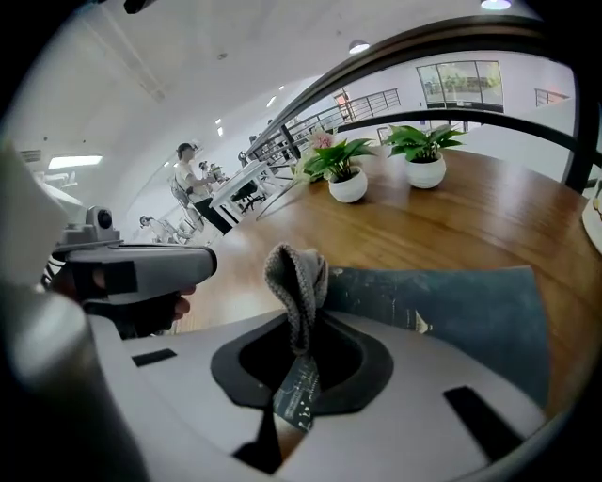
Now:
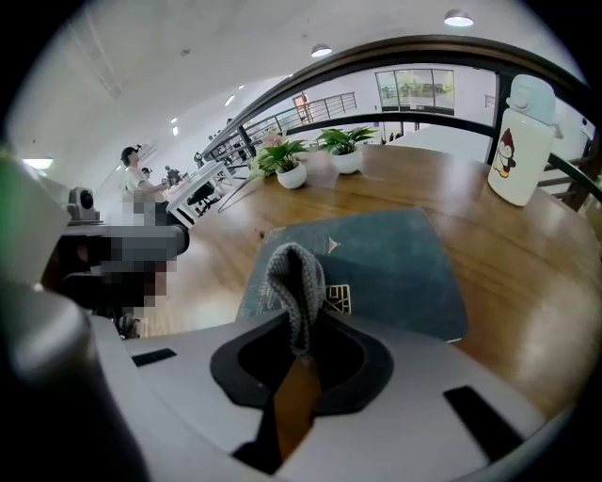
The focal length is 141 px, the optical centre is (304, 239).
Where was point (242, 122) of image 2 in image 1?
[283, 122]
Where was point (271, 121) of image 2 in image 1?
[313, 121]
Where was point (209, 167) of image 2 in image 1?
[252, 166]
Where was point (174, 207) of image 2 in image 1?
[217, 204]
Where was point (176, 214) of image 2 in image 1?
[219, 210]
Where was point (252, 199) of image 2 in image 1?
[296, 208]
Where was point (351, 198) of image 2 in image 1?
[434, 230]
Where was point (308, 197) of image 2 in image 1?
[369, 218]
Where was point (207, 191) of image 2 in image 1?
[250, 189]
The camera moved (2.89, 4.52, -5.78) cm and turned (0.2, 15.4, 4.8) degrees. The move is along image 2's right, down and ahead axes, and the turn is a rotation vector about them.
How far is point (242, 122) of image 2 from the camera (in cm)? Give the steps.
Same point in image 1: (283, 122)
Lens distortion: too large to triangulate
Estimated depth ≈ 78.1 cm
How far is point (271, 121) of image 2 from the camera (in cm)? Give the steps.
Same point in image 1: (313, 121)
Lens distortion: too large to triangulate
Estimated depth ≈ 360.4 cm
